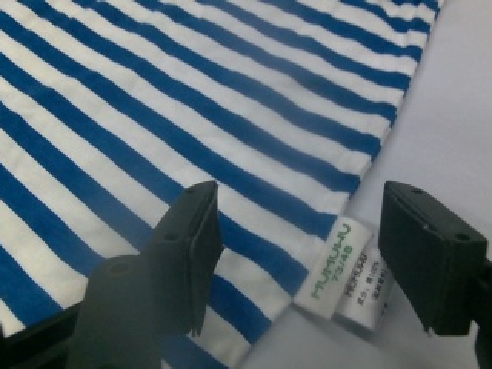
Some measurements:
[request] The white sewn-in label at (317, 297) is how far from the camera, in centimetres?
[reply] roughly 10.3 centimetres
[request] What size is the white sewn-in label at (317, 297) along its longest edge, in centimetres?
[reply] roughly 3.1 centimetres
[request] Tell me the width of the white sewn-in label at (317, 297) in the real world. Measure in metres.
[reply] roughly 0.011 metres
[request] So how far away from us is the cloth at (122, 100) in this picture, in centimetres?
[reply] roughly 14.8 centimetres
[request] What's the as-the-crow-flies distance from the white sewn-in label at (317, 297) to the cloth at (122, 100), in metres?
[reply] roughly 0.117 metres
